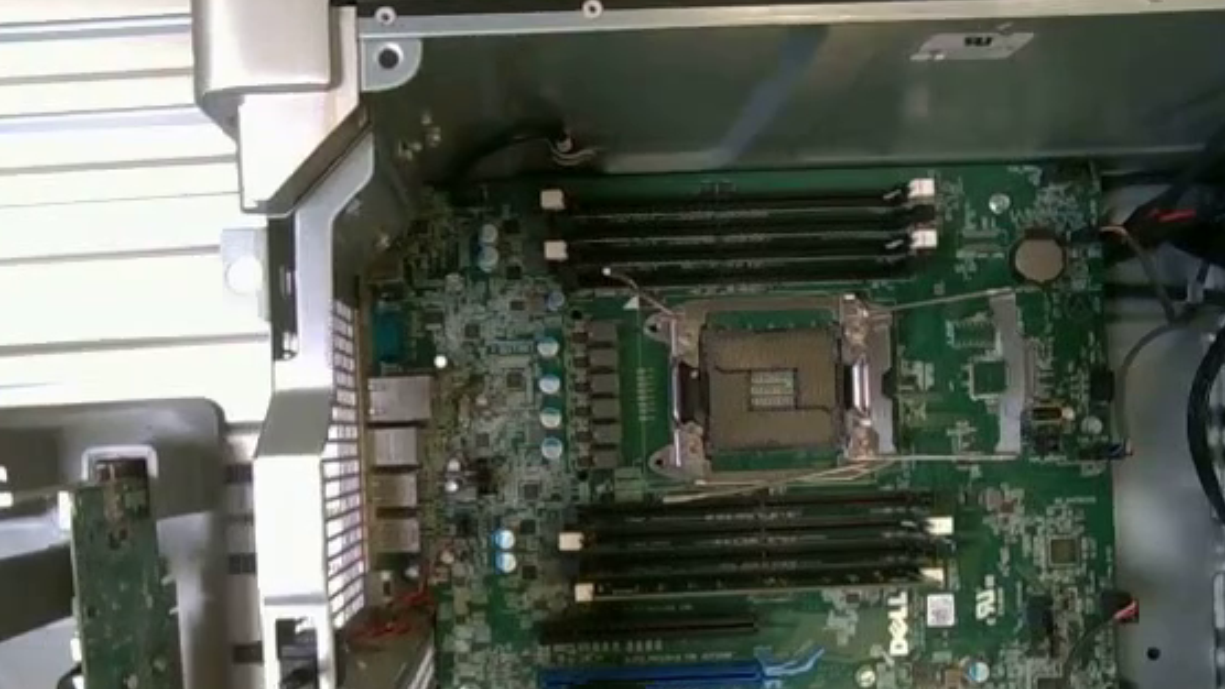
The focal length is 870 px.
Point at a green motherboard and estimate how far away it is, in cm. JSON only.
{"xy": [884, 410], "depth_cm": 34.6}
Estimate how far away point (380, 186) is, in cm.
24.2
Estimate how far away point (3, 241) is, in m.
0.379
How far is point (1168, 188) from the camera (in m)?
0.350
